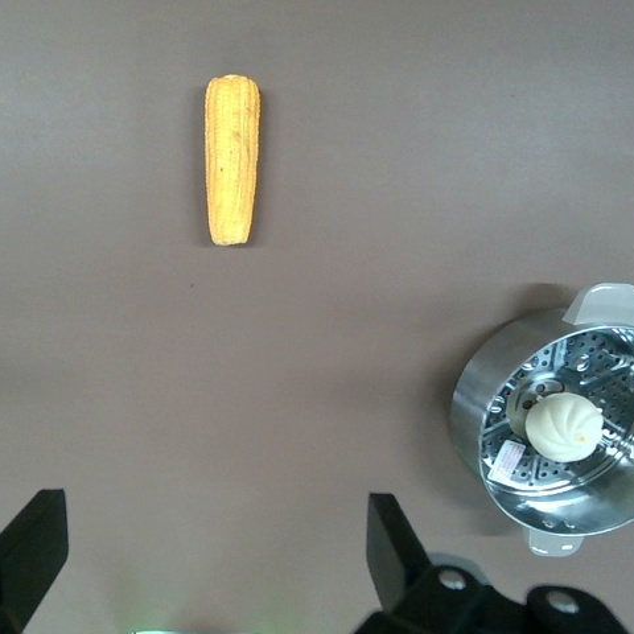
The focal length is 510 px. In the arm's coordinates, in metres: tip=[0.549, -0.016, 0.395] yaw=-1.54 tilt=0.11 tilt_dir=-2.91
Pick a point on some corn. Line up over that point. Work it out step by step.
Corn: pixel (233, 98)
Where the gripper would land: (233, 291)
Gap right in the image ~ 0.004 m
Gap up in the image ~ 0.187 m
Image right, in the arm's axes = (cos(yaw), sin(yaw)) = (cos(-1.54), sin(-1.54)) = (0.031, -1.000)
Image up, in the arm's axes = (-sin(yaw), cos(yaw)) = (1.000, 0.031)
Move = gap right * image right + gap up * image up = 0.004 * (0.031, -1.000) + 0.187 * (1.000, 0.031) = (0.187, 0.002) m
New position = tip + move = (0.549, -0.016) + (0.187, 0.002) = (0.736, -0.014) m
Length of the move = sqrt(0.187**2 + 0.002**2) = 0.187 m
Lined up already (within 0.02 m)? 0.187 >= 0.02, so no
